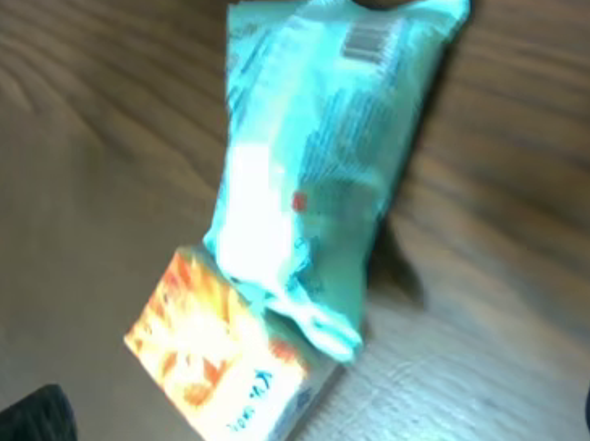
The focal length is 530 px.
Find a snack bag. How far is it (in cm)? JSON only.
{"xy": [332, 62], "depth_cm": 15.8}
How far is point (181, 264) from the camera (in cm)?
19.5
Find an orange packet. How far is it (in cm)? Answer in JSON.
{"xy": [240, 370], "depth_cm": 17.7}
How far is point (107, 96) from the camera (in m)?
0.27
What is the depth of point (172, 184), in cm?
24.1
